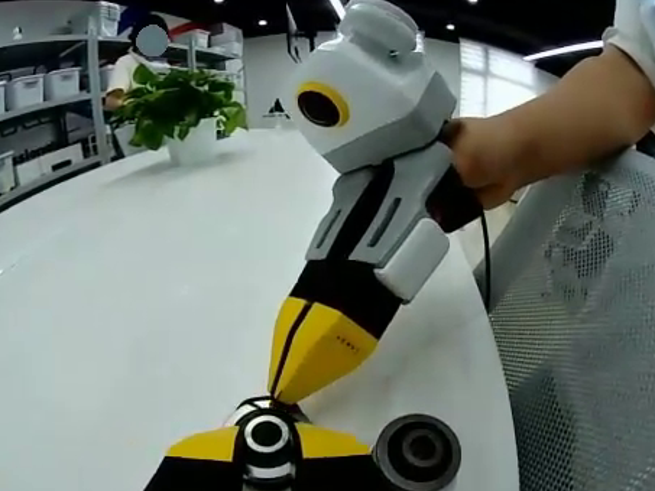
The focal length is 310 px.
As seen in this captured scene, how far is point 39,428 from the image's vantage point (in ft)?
0.303

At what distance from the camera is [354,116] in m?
0.132

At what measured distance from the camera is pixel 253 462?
0.098 m

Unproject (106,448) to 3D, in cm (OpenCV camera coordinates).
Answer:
(-11.0, 10.2, 9.9)

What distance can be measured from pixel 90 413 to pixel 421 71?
25.1 cm

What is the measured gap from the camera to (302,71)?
12.7 cm

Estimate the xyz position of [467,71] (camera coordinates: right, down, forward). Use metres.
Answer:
(2.751, -3.346, 4.682)

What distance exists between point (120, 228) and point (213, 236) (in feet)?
0.524

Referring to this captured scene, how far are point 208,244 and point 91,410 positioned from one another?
0.219 metres

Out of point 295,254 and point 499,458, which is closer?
point 499,458

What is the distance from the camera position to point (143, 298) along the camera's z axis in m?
0.219

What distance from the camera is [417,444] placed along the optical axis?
11.0cm

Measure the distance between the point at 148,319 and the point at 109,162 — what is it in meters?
2.511

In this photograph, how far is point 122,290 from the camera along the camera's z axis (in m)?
0.226

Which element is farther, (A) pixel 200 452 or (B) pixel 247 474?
(B) pixel 247 474

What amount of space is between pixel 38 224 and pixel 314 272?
23.88 inches

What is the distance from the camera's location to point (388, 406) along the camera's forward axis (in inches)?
5.86

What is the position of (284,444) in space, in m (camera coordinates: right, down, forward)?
(-0.015, 0.080, 0.104)

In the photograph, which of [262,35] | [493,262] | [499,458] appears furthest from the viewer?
[262,35]

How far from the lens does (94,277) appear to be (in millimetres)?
242

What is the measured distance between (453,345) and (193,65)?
12.611ft

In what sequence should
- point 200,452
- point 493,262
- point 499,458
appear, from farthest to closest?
point 493,262, point 499,458, point 200,452
